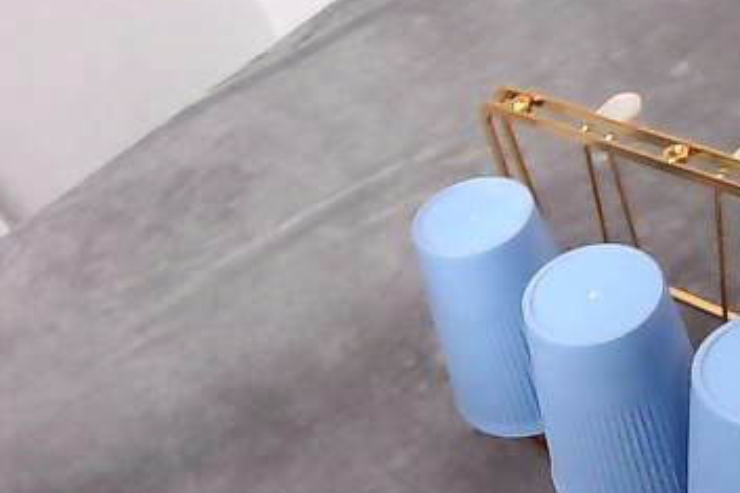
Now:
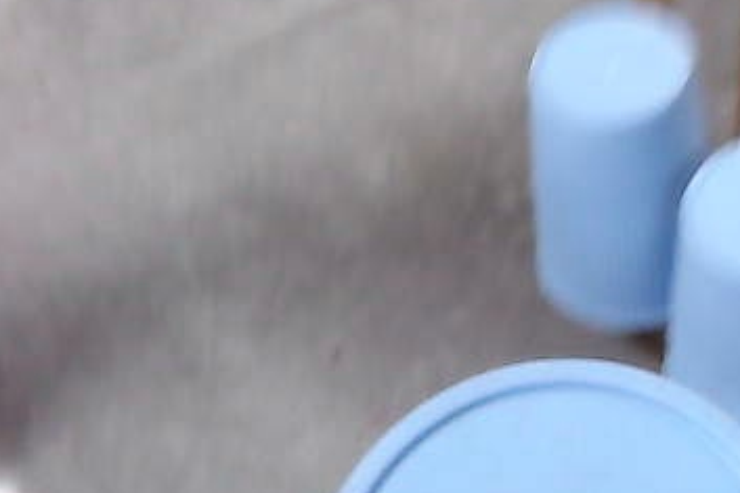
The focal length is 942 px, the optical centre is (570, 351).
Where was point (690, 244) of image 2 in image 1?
[532, 337]
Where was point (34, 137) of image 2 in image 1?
[48, 372]
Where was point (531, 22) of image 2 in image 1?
hidden
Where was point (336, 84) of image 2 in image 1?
[298, 292]
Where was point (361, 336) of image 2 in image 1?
[320, 489]
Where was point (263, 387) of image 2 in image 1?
out of view
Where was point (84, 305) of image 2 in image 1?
out of view
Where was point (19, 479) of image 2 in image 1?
out of view
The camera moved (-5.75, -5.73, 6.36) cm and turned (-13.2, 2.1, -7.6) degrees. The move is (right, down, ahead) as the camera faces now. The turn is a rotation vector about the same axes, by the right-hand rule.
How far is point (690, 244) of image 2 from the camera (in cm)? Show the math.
Same point in image 1: (532, 337)
Lens distortion: small
With the camera's turn undone = (532, 337) rotated by (13.2, -2.1, 7.6) degrees = (513, 108)
Shift in x = 513 - 690 = -177 px
Pixels from centre = 513 - 570 = -57 px
Depth = (focal length * move right - pixels from centre * move ahead) / shift = (942 * (-5.75) - (-57) * 6.36) / (-177) = (-5416.5 - (-362.52)) / (-177) = -5053.98 / (-177) = 28.6 cm
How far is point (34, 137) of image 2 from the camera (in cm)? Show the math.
Same point in image 1: (48, 372)
Lens distortion: small
With the camera's turn undone = (48, 372) rotated by (13.2, -2.1, 7.6) degrees = (2, 74)
Shift in y = 74 - 137 = -63 px
Pixels from centre = 74 - 351 = -277 px
Depth = (focal length * move down - pixels from centre * move ahead) / shift = (942 * (-5.73) - (-277) * 6.36) / (-63) = (-5397.66 - (-1761.72)) / (-63) = -3635.94 / (-63) = 57.7 cm
